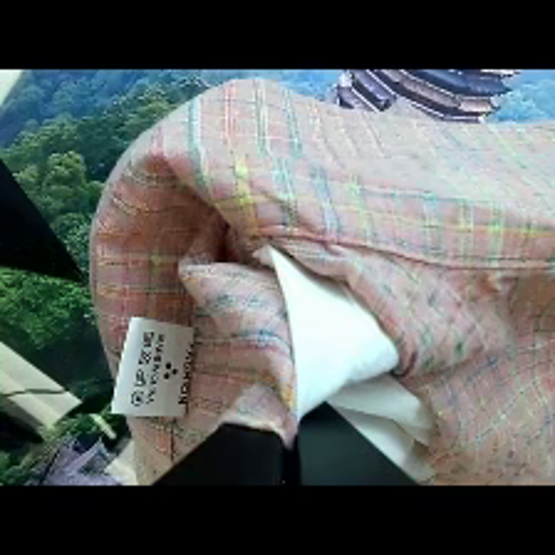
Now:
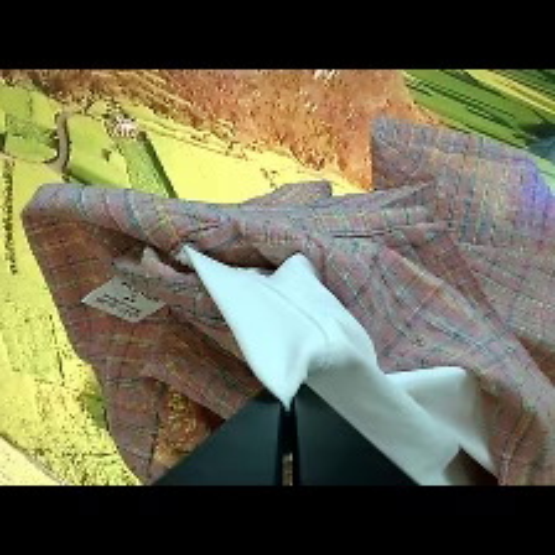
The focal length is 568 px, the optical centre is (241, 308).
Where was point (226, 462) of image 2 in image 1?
on the gripper
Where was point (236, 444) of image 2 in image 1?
on the gripper
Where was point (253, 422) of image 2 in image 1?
on the gripper
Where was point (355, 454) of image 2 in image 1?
on the gripper
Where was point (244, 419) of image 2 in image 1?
on the gripper
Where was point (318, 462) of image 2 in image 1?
on the gripper
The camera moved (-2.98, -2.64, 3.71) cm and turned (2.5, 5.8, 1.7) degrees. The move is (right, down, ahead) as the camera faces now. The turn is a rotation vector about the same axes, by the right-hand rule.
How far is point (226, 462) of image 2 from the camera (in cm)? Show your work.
Same point in image 1: it moves with the camera, so can't triangulate
Depth by eye ~ 11.1 cm
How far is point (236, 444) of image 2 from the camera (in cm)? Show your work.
Same point in image 1: it moves with the camera, so can't triangulate
Depth by eye ~ 11.9 cm
